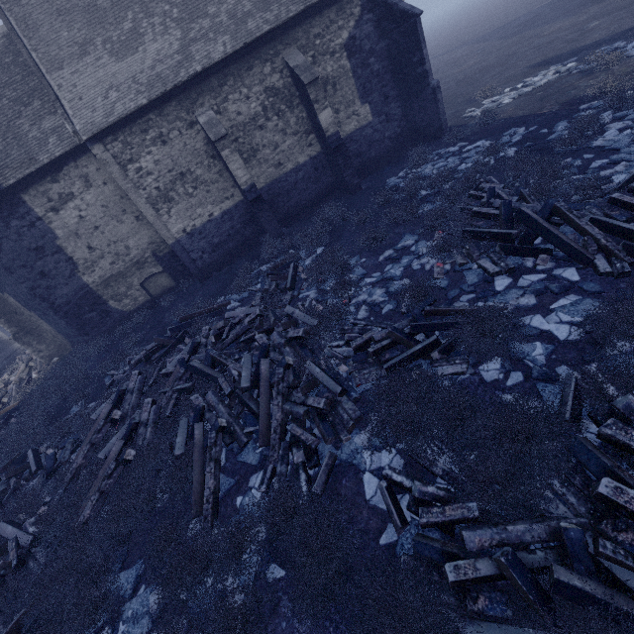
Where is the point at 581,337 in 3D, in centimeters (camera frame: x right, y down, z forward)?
(391, 30, 468)

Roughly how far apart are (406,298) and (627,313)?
3.52m

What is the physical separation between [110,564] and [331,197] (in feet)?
50.3

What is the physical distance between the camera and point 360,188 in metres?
15.0

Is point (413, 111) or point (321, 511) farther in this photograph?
point (413, 111)

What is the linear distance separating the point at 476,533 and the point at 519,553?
1.32ft

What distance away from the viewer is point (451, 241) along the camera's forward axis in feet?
27.0

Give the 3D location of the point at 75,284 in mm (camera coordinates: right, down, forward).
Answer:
(-11004, -1469, 14461)

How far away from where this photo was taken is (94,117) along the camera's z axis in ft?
38.5

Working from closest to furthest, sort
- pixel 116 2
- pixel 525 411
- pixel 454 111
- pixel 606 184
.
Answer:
1. pixel 525 411
2. pixel 606 184
3. pixel 116 2
4. pixel 454 111

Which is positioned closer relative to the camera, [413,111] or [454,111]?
[413,111]

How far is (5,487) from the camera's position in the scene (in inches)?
339

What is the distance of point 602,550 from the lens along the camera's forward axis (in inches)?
111

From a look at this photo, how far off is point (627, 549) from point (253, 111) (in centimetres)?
1599

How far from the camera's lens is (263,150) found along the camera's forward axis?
1408 cm

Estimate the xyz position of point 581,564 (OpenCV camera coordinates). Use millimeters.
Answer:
(2424, 2269, 2910)

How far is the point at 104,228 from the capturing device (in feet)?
45.7

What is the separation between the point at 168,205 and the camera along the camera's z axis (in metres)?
13.8

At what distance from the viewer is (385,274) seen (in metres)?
8.54

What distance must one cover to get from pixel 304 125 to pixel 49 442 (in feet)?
50.5

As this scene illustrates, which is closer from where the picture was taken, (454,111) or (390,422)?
(390,422)

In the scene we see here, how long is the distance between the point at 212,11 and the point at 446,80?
21463 mm

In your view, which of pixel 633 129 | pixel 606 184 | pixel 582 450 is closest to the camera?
pixel 582 450
